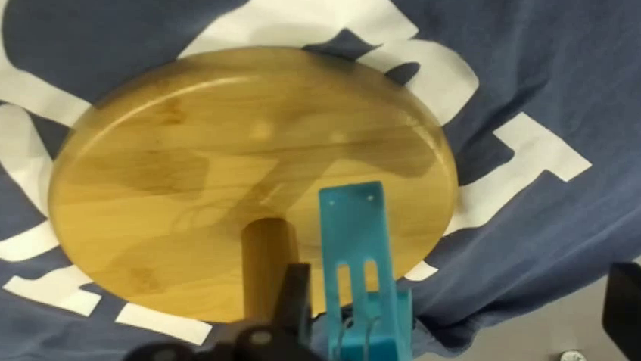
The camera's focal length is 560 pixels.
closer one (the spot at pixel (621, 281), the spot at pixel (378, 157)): spot at pixel (621, 281)
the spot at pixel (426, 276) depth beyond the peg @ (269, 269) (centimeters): 7.6
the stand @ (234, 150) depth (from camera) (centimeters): 19.5
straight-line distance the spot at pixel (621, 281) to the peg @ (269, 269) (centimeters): 11.9
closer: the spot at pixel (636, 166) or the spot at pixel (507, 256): spot at pixel (636, 166)
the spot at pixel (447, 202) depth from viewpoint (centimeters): 22.9
